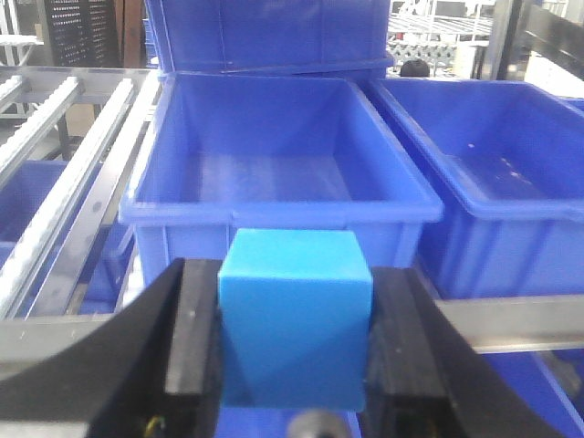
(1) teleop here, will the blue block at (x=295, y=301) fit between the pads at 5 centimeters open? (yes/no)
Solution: Yes
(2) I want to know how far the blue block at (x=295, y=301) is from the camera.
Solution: The blue block at (x=295, y=301) sits about 9.8 centimeters away.
